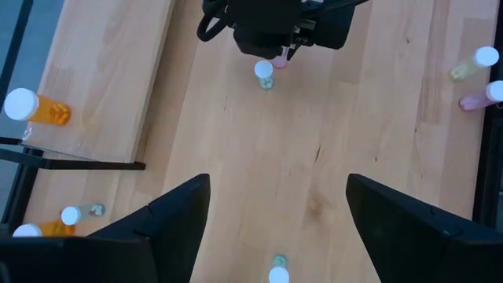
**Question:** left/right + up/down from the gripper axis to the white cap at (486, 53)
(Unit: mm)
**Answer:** Right 298 mm and up 55 mm.

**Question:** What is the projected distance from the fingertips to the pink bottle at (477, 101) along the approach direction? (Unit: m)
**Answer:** 0.260 m.

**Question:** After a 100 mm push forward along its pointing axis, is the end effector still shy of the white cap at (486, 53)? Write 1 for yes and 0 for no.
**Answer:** 1

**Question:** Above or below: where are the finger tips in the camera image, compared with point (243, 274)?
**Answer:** Above.

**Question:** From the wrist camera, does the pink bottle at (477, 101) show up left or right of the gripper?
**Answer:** Right.

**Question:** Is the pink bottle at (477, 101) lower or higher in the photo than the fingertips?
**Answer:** Higher.

